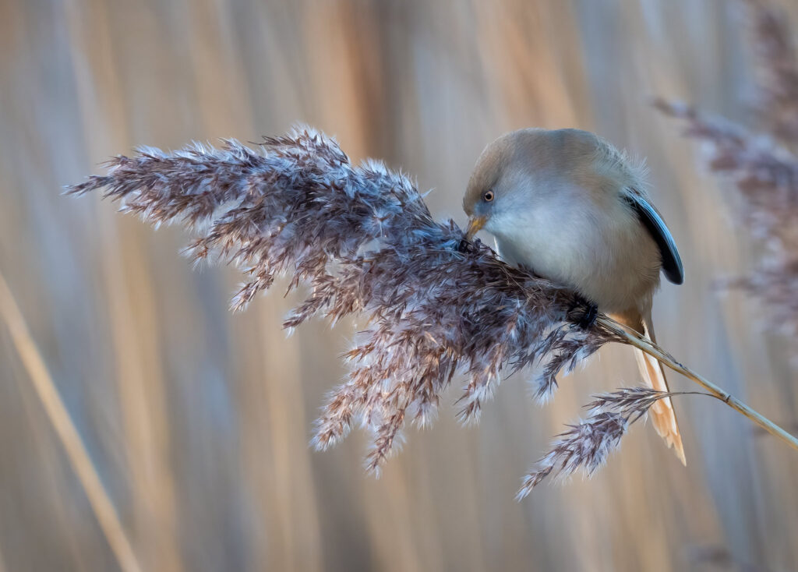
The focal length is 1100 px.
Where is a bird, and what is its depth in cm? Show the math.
Position in the image: (580, 231)
Edge pixels: (508, 135), (686, 463)
Span in pixels = sqrt((686 - 508)^2 + (463 - 135)^2) = 373 px
Physical span: about 11.8 cm
Distance = focal length * physical span / span in pixels = 1100 * 11.8 / 373 = 34.8 cm
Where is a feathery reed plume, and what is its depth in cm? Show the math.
Position in the image: (364, 273)
Edge pixels: (117, 157), (556, 380)
Span in pixels = sqrt((556 - 117)^2 + (380 - 157)^2) = 492 px
Physical span: about 12.6 cm
Distance = focal length * physical span / span in pixels = 1100 * 12.6 / 492 = 28.2 cm
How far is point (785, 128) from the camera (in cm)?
29.5
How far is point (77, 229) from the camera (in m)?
0.426
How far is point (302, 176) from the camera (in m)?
0.279
